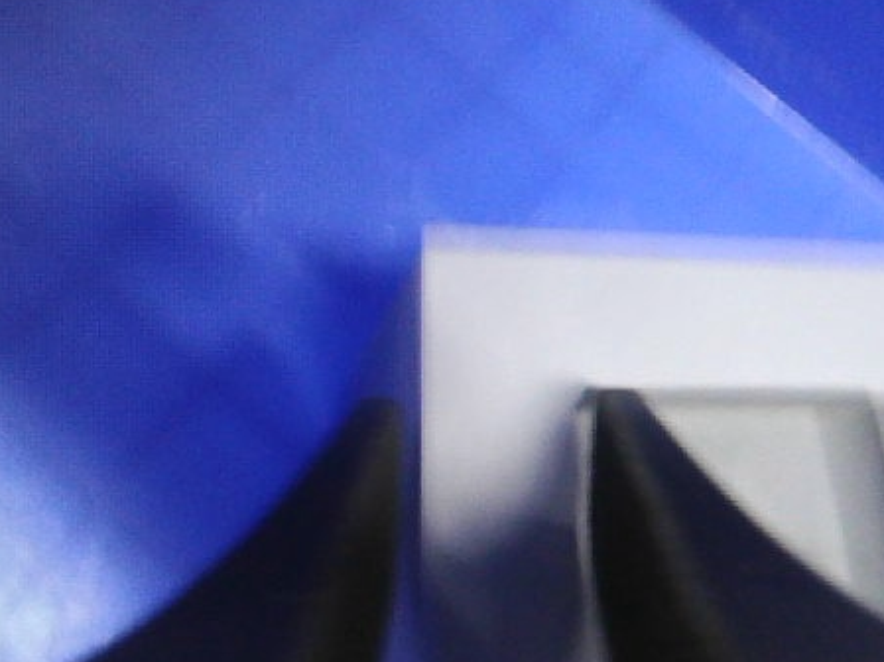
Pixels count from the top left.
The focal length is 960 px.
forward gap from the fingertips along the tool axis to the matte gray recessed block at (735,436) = 3.2 cm
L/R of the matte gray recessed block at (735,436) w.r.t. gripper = Right
